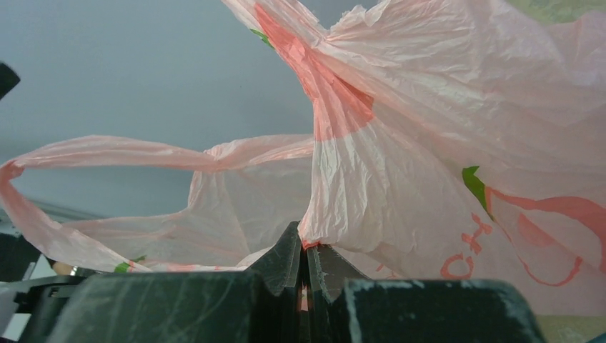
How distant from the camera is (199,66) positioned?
18.09 inches

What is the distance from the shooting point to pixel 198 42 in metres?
0.44

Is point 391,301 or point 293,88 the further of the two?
point 293,88

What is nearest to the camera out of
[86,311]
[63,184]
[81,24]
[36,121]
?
[86,311]

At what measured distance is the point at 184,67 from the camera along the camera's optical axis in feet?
1.50

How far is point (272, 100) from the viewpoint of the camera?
1.685ft

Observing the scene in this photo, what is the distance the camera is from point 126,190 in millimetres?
579

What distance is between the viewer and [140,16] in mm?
406

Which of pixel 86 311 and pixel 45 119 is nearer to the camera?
pixel 86 311

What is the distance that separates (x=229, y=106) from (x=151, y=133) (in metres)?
0.14

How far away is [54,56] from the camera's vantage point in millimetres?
418

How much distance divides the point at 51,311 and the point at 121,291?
449mm

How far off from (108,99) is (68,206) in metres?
0.26

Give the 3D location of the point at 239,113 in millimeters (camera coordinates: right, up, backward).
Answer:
(-116, 104, -517)

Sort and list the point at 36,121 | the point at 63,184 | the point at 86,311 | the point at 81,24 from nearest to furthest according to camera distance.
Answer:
the point at 86,311 → the point at 81,24 → the point at 36,121 → the point at 63,184

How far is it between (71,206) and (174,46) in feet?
1.27

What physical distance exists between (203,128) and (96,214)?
29.6 centimetres

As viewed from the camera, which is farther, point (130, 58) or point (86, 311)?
point (130, 58)

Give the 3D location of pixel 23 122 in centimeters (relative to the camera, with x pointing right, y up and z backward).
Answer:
(-43.5, 8.1, -46.7)

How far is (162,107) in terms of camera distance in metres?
0.49

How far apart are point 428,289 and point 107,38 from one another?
514mm

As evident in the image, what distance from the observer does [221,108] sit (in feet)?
1.66

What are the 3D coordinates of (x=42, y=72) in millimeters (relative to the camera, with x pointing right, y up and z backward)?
(-372, 144, -428)
